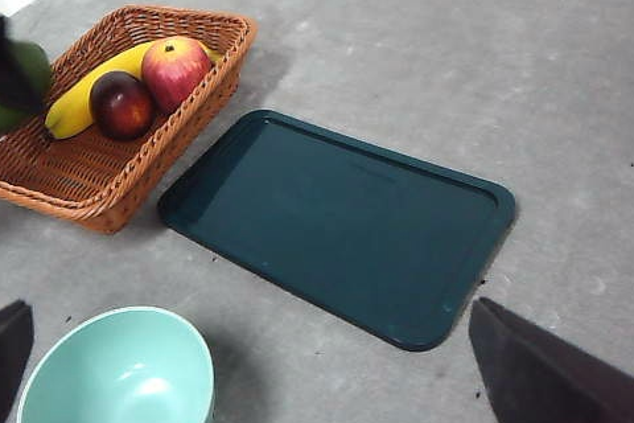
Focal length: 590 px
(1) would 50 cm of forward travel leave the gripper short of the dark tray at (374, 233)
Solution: no
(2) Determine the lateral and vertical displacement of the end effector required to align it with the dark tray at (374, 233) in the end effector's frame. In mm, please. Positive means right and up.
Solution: +97, -140
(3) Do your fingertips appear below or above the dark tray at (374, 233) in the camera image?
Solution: below
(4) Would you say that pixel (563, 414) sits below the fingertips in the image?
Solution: yes
